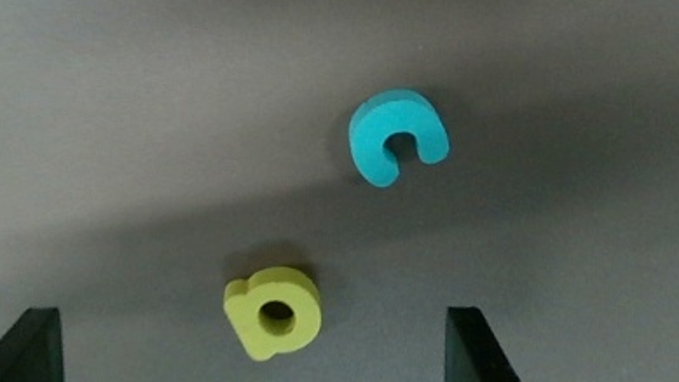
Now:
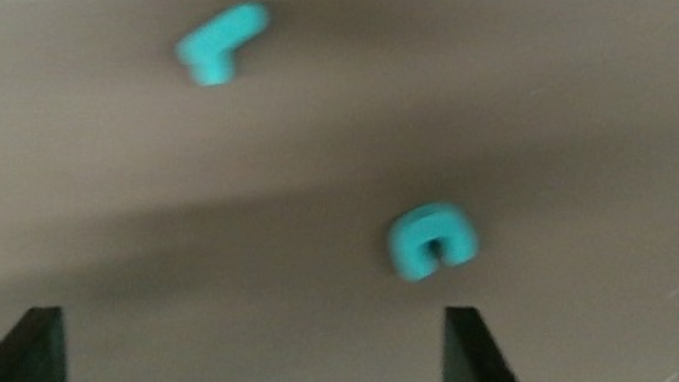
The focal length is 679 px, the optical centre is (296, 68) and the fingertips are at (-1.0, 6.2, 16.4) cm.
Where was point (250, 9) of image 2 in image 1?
out of view
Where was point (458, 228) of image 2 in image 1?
[429, 116]
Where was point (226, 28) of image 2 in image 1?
out of view
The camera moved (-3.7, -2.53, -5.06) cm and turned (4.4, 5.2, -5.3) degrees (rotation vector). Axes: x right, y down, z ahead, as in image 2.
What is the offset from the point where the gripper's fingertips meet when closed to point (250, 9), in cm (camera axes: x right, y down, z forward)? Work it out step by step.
In image 1: out of view, so can't triangulate
Depth ~ 20.1 cm
Right of the camera = (x - centre x) * depth / focal length = (250 - 296) * 20.1 / 679 = -1.4 cm
Down from the camera = (y - centre y) * depth / focal length = (9 - 68) * 20.1 / 679 = -1.7 cm
From the fingertips = (right, down, depth) - fingertips = (-1.4, -1.7, 20.1) - (-1.0, 6.2, 16.4) = (-0.4, -7.9, 3.7) cm
If I closed now, would that point be between the fingertips? no
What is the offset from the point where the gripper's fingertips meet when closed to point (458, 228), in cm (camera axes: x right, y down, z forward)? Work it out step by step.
In image 1: (429, 116)
Lens distortion: small
With the camera's turn undone = (429, 116) rotated by (-4.4, -5.2, 5.3) degrees = (360, 177)
Disparity in x = 360 - 458 = -98 px
Pixels from centre = 360 - 296 = 64 px
Depth = (focal length * move right - pixels from centre * move ahead) / disparity = (679 * (-3.7) - 64 * (-5.06)) / (-98) = (-2512.3 - (-323.84)) / (-98) = -2188.46 / (-98) = 22.3 cm
Right of the camera = (x - centre x) * depth / focal length = (458 - 296) * 22.3 / 679 = 5.3 cm
Down from the camera = (y - centre y) * depth / focal length = (228 - 68) * 22.3 / 679 = 5.3 cm
From the fingertips = (right, down, depth) - fingertips = (5.3, 5.3, 22.3) - (-1.0, 6.2, 16.4) = (6.3, -0.9, 5.9) cm
If I closed now, would that point be between the fingertips? no
